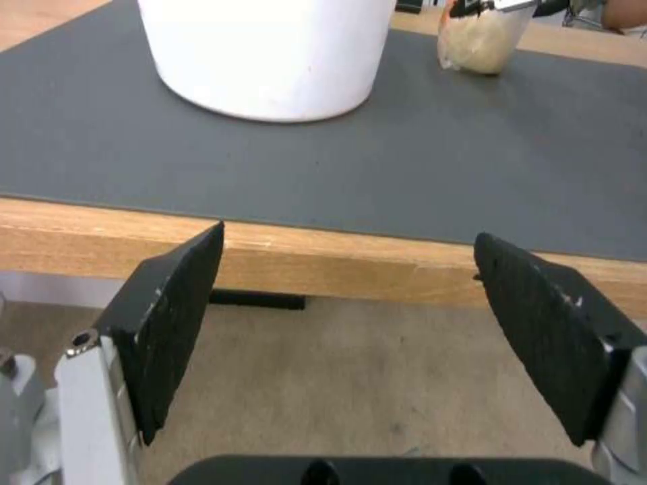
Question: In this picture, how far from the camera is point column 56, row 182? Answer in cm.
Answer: 16.3 cm

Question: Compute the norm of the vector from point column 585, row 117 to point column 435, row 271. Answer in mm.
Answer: 280 mm

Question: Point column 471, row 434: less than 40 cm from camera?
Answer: no

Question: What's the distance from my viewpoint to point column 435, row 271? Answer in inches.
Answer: 6.5 in

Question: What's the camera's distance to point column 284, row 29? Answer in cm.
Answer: 19.0 cm

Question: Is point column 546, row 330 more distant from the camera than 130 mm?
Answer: no

